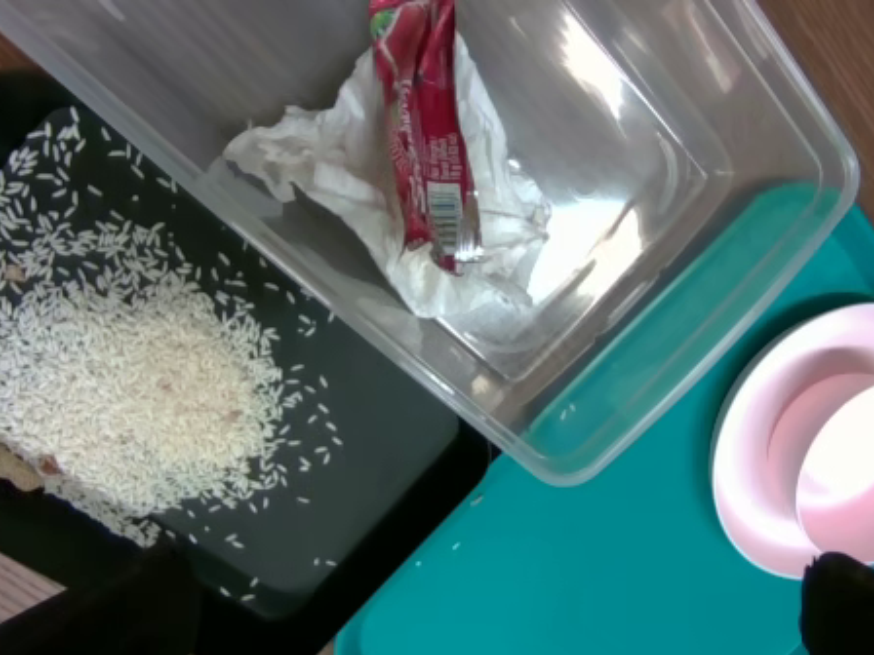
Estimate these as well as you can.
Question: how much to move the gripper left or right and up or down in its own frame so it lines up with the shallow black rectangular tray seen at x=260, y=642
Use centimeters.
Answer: 13.8 to the left, 23.2 down

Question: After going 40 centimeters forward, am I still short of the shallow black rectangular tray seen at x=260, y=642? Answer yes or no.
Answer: no

